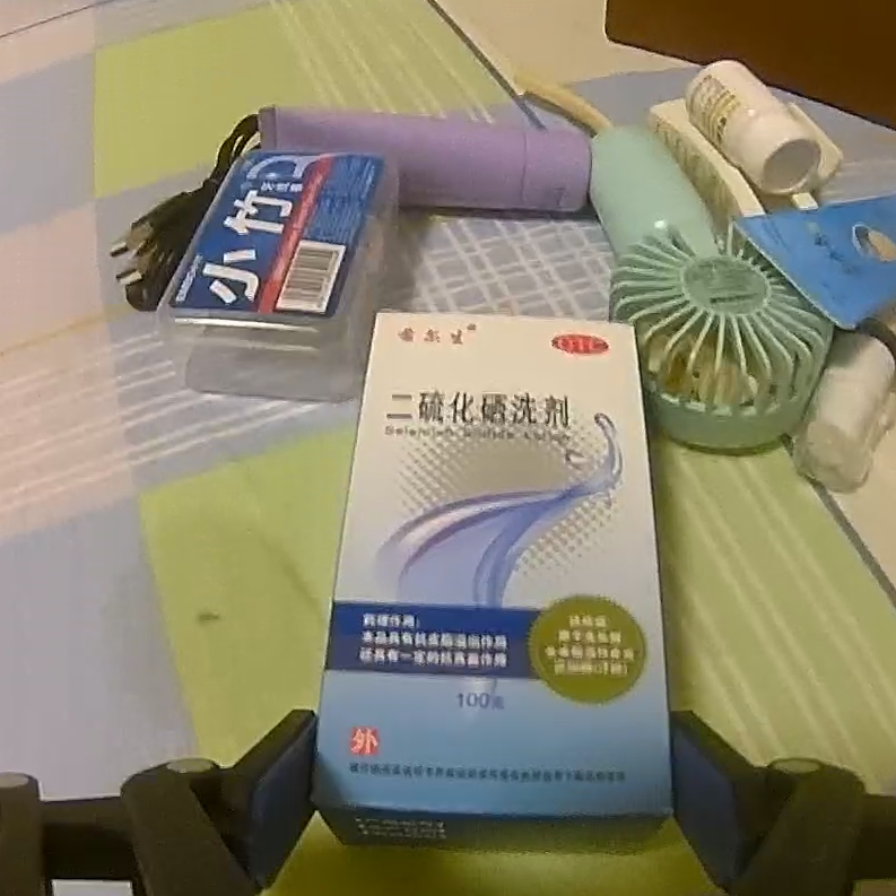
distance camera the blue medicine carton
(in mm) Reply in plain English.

160 mm or so.

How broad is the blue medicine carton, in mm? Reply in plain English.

60 mm, roughly.

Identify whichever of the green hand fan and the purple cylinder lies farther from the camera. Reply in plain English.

The more distant is the purple cylinder.

